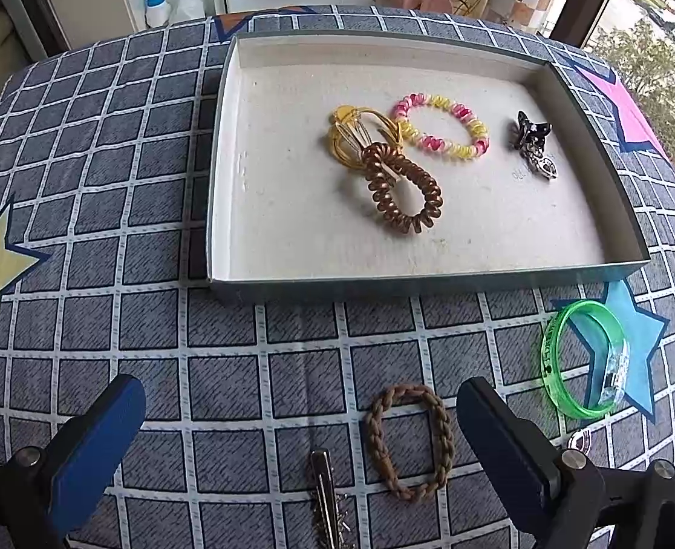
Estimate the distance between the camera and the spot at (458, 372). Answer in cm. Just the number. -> 19.5
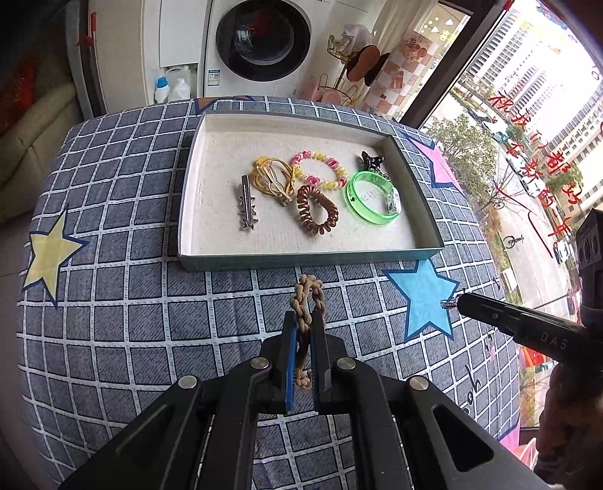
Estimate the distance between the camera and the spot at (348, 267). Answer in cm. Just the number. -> 24.4
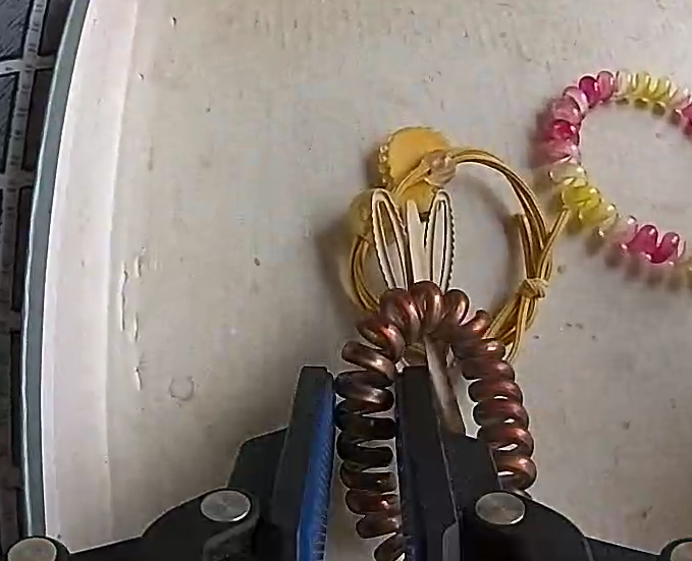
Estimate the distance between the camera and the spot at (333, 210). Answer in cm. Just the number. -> 15.5
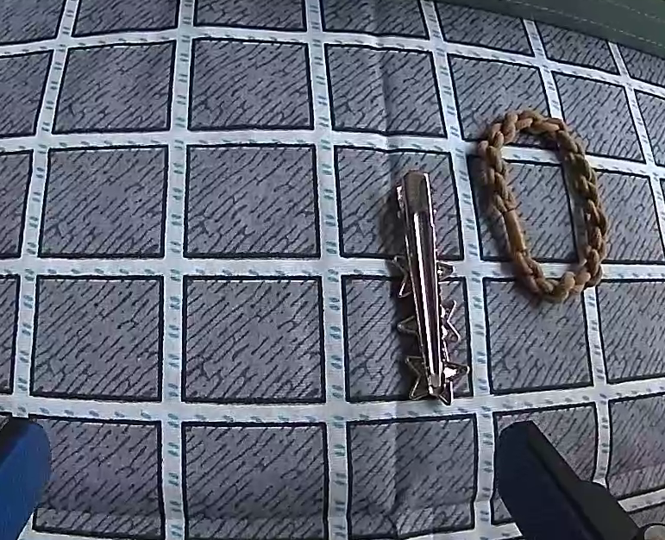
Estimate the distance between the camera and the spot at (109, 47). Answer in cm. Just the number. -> 15.4
